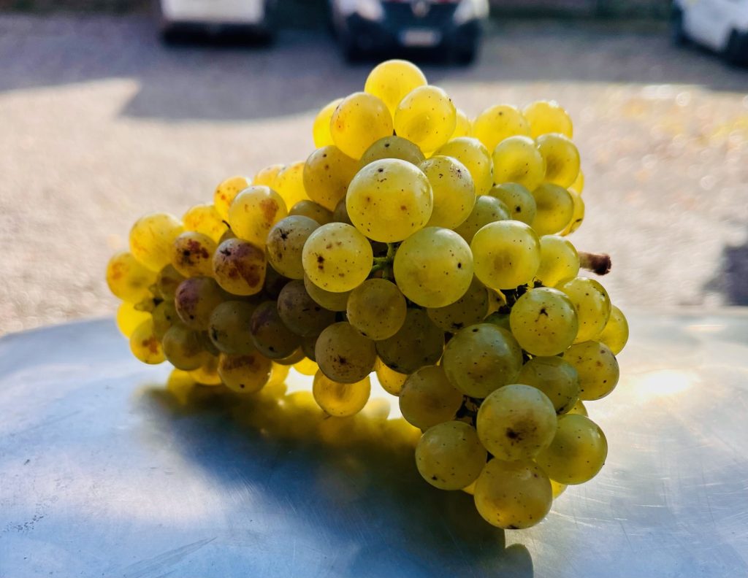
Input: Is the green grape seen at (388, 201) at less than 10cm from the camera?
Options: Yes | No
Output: No
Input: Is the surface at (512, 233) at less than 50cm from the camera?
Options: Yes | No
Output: Yes
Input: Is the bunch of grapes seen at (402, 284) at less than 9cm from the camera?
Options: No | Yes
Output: No
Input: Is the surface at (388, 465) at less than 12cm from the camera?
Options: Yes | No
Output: No
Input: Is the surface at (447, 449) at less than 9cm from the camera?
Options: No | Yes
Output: No
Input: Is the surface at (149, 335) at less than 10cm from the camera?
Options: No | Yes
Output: No
